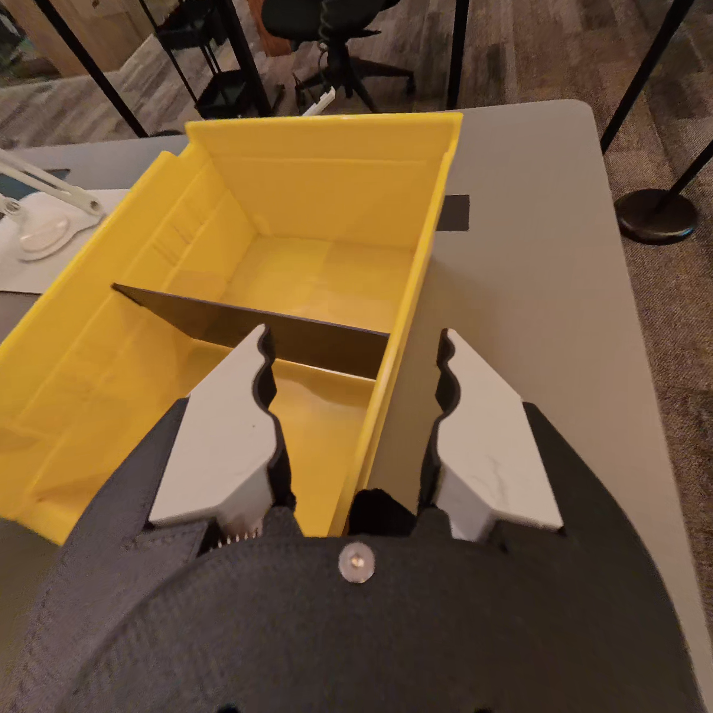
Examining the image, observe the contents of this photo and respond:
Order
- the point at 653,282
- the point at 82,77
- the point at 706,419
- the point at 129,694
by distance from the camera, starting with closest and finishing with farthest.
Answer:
the point at 129,694 < the point at 706,419 < the point at 653,282 < the point at 82,77

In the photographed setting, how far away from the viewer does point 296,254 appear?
0.29 m

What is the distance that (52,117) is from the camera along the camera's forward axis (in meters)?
2.26

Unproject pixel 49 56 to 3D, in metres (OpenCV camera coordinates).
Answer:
(-2.449, -2.396, 2.387)

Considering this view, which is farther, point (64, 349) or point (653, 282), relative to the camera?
point (653, 282)

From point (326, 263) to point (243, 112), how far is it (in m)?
2.13

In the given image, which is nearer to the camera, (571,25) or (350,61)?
(350,61)

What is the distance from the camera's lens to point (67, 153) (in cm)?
47.8

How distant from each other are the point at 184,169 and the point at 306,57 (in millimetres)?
2548

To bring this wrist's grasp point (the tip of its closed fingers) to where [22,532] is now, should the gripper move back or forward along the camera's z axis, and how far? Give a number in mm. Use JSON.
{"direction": "forward", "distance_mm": 72}

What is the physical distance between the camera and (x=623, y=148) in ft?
3.94

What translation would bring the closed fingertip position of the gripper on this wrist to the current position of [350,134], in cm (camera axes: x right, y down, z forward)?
(-0.4, -13.6, 5.0)

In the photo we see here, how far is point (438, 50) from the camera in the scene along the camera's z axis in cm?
175.4

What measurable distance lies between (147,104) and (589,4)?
2815 mm

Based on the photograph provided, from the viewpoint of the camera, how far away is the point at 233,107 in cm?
167.5

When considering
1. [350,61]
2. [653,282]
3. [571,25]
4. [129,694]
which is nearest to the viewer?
[129,694]

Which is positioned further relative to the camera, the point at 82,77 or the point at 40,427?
the point at 82,77

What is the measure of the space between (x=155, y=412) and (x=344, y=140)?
0.25 m

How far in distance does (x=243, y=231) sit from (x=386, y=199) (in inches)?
5.94

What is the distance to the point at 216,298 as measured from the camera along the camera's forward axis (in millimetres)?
281

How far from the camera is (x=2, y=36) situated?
2945 mm

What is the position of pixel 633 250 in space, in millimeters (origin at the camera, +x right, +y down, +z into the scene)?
(926, -355, 1000)

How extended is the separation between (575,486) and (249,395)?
0.09 metres

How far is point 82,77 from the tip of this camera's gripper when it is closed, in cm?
400.7

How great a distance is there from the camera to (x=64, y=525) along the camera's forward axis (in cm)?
15.9

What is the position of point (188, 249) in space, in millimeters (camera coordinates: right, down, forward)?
(-140, -89, 249)

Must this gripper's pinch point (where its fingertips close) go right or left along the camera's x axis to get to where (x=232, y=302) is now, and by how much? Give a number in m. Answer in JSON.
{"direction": "left", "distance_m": 0.117}
